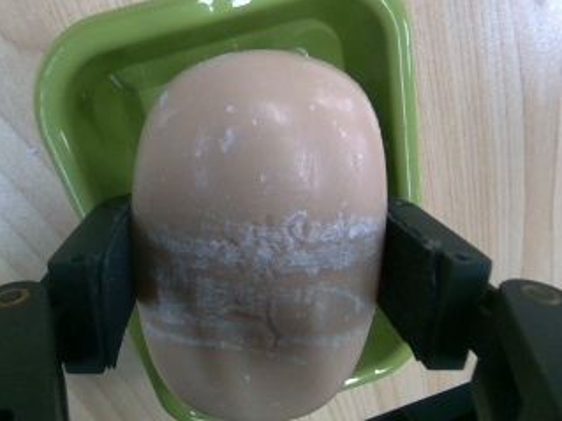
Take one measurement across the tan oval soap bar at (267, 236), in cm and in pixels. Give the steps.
Physical span ≈ 5.3 cm
Edges: (134, 236), (381, 236)
Span in pixels = 381 - 134 = 247 px
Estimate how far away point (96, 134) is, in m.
0.108
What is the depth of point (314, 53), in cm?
11.4
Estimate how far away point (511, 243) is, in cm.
16.8
